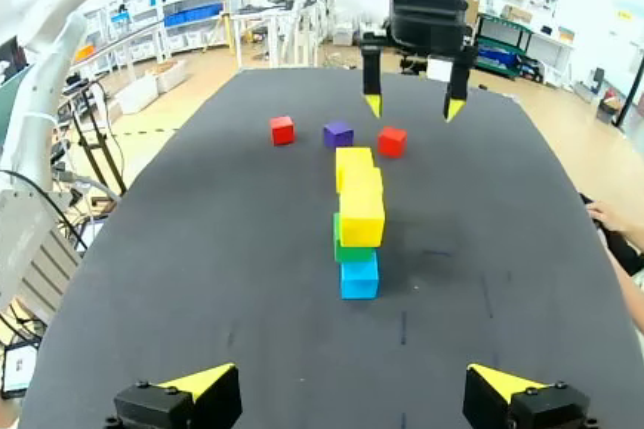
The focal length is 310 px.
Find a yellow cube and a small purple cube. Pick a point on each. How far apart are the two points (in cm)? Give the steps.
Yellow cube: at (361, 210), depth ≈ 21.5 cm
Small purple cube: at (339, 133), depth ≈ 38.9 cm
Gap in the image plane ≈ 13.7 cm
Depth gap = 38.9 - 21.5 = 17.4 cm
Straight-line distance = sqrt(gap in the image plane^2 + depth gap^2) = sqrt(13.7^2 + 17.4^2) = 22.1 cm
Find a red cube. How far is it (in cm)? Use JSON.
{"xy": [283, 126], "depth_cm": 40.0}
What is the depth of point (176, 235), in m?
0.305
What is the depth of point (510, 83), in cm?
268.2
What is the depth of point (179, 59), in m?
2.973
